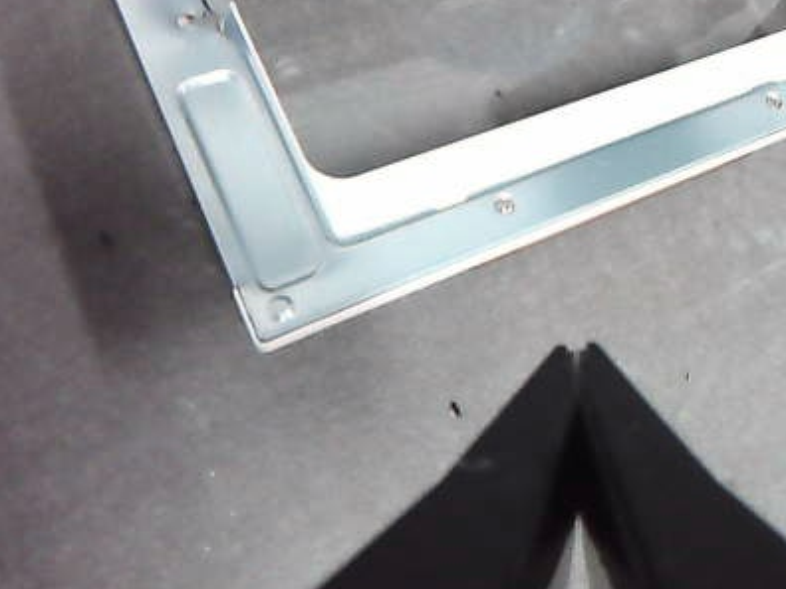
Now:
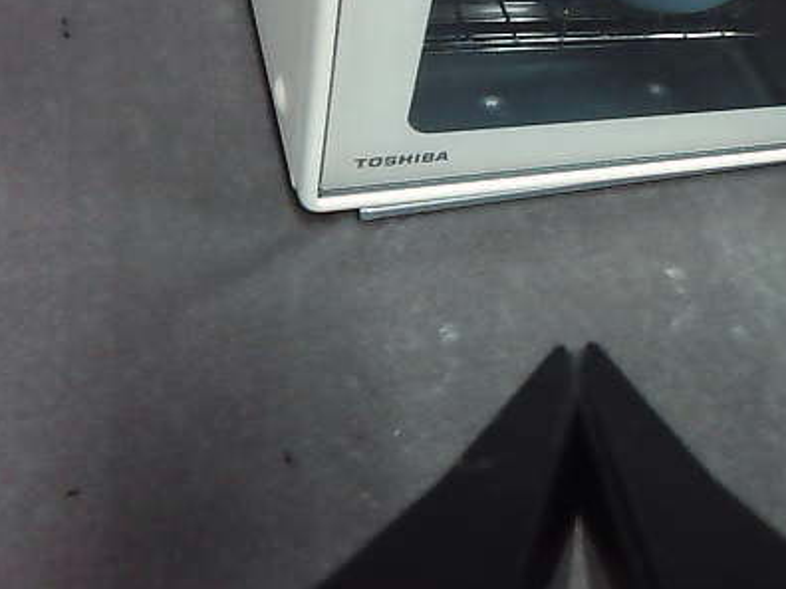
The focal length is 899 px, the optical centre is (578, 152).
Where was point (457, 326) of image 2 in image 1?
[297, 59]
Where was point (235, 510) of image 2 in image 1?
[47, 306]
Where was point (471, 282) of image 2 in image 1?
[308, 4]
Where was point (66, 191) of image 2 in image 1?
out of view
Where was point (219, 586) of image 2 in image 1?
[44, 392]
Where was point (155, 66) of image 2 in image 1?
out of view
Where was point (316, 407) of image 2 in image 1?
[131, 174]
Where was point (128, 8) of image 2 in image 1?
out of view
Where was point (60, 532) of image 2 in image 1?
out of view
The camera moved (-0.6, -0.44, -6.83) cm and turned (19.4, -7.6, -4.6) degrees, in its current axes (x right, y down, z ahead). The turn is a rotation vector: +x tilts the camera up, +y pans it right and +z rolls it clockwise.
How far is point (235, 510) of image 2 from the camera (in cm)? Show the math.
In image 1: (47, 306)
Lens distortion: small
Without the rotation = (47, 306) rotated by (-19.4, 7.6, 4.6) degrees = (126, 585)
Parallax in x = 126 − 235 = -109 px
Pixels from centre = 126 − 578 = -452 px
Depth = (focal length × move right − pixels from centre × move ahead) / parallax = (899 × (-0.6) − (-452) × (-6.83)) / (-109) = (-539.4 − 3087.16) / (-109) = -3626.56 / (-109) = 33.3 cm
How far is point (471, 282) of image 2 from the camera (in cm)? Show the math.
In image 1: (308, 4)
Lens distortion: small
Without the rotation = (308, 4) rotated by (-19.4, 7.6, 4.6) degrees = (435, 295)
Parallax in x = 435 − 471 = -36 px
Pixels from centre = 435 − 578 = -143 px
Depth = (focal length × move right − pixels from centre × move ahead) / parallax = (899 × (-0.6) − (-143) × (-6.83)) / (-36) = (-539.4 − 976.69) / (-36) = -1516.09 / (-36) = 42.1 cm
